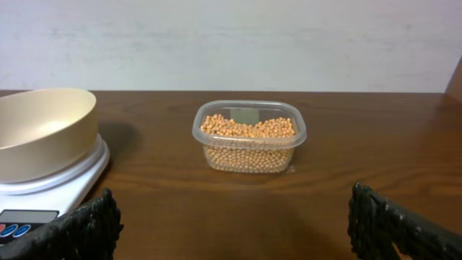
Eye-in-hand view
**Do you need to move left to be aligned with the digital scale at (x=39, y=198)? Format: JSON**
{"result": true}

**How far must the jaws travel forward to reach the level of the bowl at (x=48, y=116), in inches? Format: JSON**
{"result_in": 11}

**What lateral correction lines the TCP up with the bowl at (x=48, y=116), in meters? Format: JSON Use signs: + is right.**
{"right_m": -0.29}

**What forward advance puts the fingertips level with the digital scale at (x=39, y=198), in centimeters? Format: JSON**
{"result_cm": 15}

